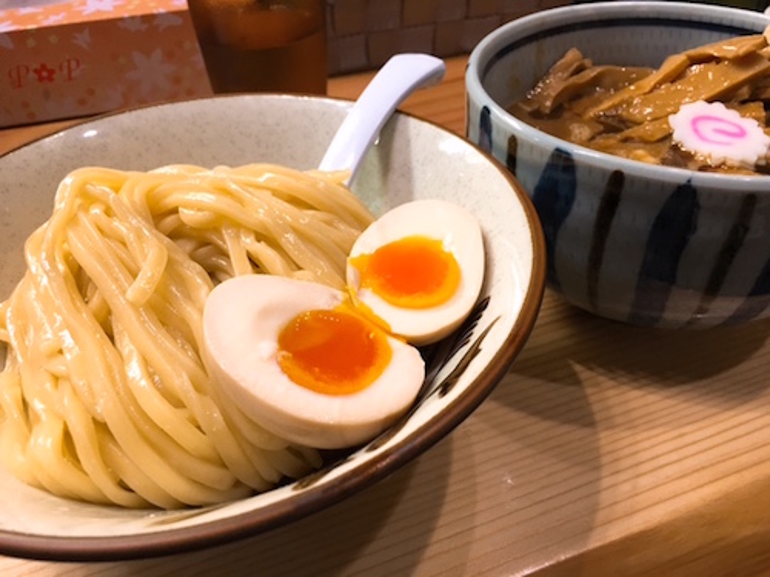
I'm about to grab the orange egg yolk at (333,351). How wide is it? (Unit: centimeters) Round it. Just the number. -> 3
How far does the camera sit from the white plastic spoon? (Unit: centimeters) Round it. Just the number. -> 38
